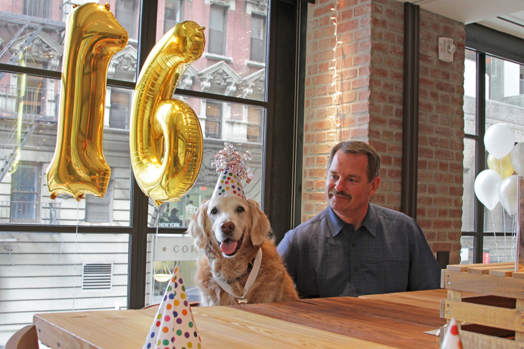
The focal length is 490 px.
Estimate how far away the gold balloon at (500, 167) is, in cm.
394.7
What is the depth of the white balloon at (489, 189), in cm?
380.7
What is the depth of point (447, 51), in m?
3.541
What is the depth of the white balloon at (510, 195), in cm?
345.3
